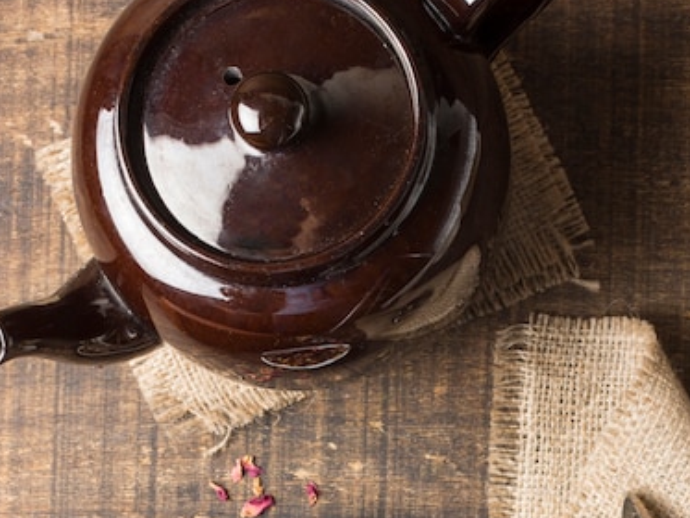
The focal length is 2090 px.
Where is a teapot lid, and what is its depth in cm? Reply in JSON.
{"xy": [274, 123], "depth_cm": 68.3}
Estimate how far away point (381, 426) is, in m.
0.893
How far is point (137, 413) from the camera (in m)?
0.903
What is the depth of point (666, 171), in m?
0.873
